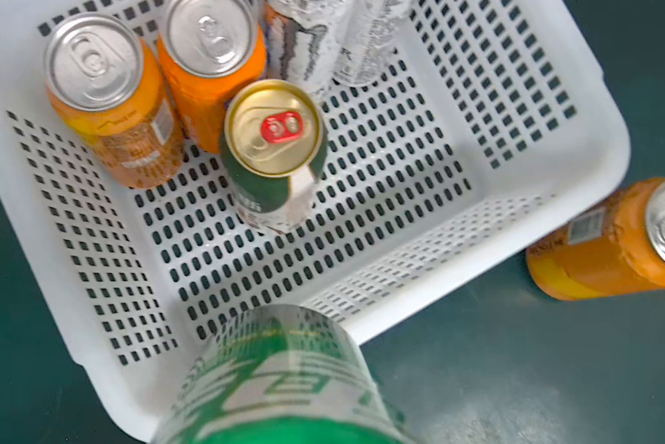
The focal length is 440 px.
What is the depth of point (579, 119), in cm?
27.2
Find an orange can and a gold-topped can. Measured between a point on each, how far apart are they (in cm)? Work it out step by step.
Orange can: at (654, 236), depth ~ 24.9 cm
Gold-topped can: at (275, 145), depth ~ 23.8 cm
Offset in the image plane ~ 22.2 cm
Depth offset = 24.9 - 23.8 = 1.1 cm
Total distance = sqrt(offset in the image plane**2 + depth offset**2) = sqrt(22.2**2 + 1.1**2) = 22.2 cm
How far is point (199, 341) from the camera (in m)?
0.34
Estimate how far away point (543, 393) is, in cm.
35.2
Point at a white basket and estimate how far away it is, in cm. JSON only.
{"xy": [481, 145], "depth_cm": 34.8}
